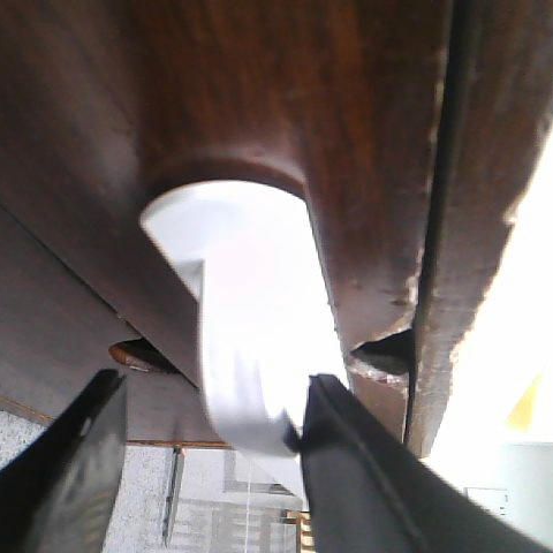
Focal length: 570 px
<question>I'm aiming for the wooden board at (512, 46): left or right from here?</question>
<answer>Right.</answer>
